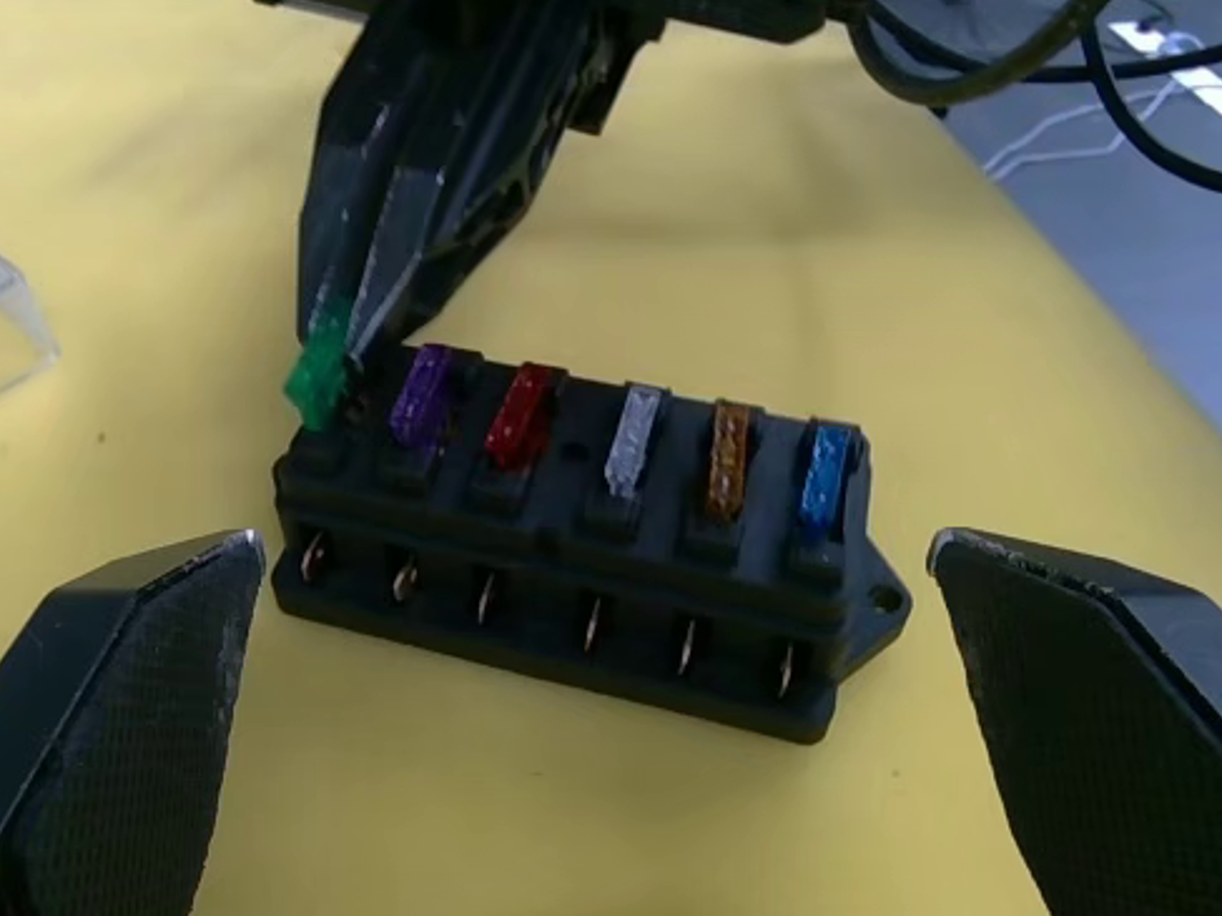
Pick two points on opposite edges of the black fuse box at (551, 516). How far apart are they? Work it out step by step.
Real size ~ 10.1 cm
Edge pixels: (289, 451), (909, 606)
Size in the image = sqrt((909 - 289)**2 + (606 - 451)**2) = 639 px
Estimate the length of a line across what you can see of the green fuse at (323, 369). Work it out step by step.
Real size ~ 1.7 cm
Edge pixels: (301, 416), (350, 315)
Size in the image = sqrt((350 - 301)**2 + (416 - 315)**2) = 112 px
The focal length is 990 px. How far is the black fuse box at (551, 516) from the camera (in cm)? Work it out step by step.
Depth = focal length * real size / size in the image = 990 * 10.1 / 639 = 15.6 cm
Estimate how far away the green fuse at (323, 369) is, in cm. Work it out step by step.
Depth = focal length * real size / size in the image = 990 * 1.7 / 112 = 15.0 cm
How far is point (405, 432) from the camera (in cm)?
14.7
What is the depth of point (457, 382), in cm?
15.7
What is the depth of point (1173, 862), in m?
0.066
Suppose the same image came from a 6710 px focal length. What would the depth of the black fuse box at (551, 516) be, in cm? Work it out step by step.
Depth = focal length * real size / size in the image = 6710 * 10.1 / 639 = 106.1 cm
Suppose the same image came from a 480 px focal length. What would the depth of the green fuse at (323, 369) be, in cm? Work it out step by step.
Depth = focal length * real size / size in the image = 480 * 1.7 / 112 = 7.3 cm
